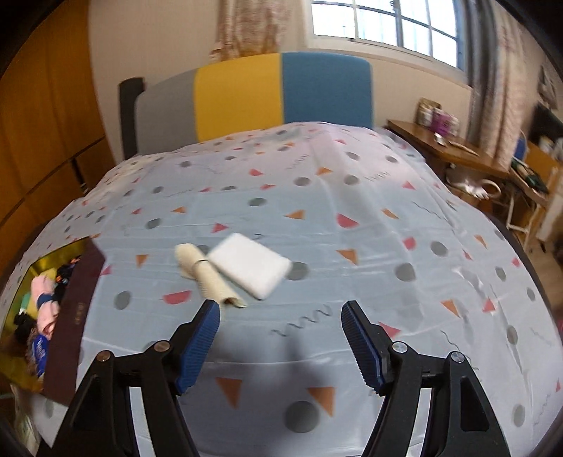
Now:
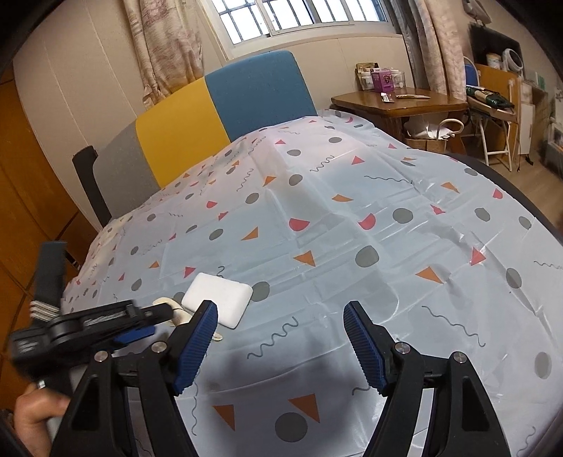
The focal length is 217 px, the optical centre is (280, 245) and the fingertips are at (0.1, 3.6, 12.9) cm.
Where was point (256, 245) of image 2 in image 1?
[299, 226]
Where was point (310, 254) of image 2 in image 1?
[353, 253]
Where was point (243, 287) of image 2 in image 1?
[283, 260]
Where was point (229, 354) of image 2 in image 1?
[250, 326]
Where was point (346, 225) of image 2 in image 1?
[391, 238]
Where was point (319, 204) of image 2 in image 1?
[370, 211]
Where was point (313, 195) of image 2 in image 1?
[365, 201]
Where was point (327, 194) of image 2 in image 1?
[378, 204]
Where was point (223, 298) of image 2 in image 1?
[259, 266]
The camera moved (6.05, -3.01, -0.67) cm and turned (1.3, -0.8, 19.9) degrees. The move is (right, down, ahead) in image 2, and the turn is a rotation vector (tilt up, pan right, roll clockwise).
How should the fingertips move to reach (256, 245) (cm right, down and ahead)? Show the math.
In image 1: (299, 226)
Lens distortion: small
Without the rotation = (299, 226) rotated by (-1.3, 0.8, -19.9) degrees = (295, 225)
Disparity in x = 295 - 256 = 39 px
Pixels from centre = 295 - 280 = 15 px
Depth = (focal length * move right - pixels from centre * move ahead) / disparity = (217 * 6.05 - 15 * (-0.67)) / 39 = (1312.85 - (-10.05)) / 39 = 1322.9 / 39 = 33.9 cm
Right of the camera = (x - centre x) * depth / focal length = (256 - 280) * 33.9 / 217 = -3.7 cm
Down from the camera = (y - centre y) * depth / focal length = (245 - 245) * 33.9 / 217 = 0.0 cm
From the fingertips = (right, down, depth) - fingertips = (-3.7, 0.0, 33.9) - (0.1, 3.6, 12.9) = (-3.8, -3.6, 21.0) cm
Between the fingers? no
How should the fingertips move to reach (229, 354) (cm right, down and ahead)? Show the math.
In image 1: (250, 326)
Lens distortion: too large to triangulate
Depth by eye: about 21.9 cm
Right of the camera: about -5.7 cm
Down from the camera: about 12.5 cm
From the fingertips = (right, down, depth) - fingertips = (-5.7, 12.5, 21.9) - (0.1, 3.6, 12.9) = (-5.8, 8.9, 9.0) cm
Between the fingers? no
